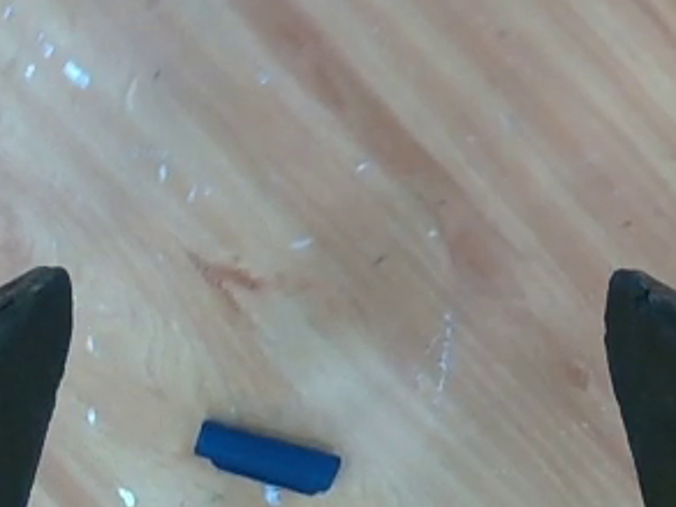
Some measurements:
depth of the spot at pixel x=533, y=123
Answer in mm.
~273 mm
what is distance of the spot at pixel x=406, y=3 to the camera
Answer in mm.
~267 mm
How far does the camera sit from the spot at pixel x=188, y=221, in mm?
~267 mm
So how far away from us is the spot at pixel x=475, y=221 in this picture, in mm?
~275 mm
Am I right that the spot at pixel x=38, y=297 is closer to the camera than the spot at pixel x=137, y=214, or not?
yes
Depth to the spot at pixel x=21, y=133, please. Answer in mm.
~260 mm
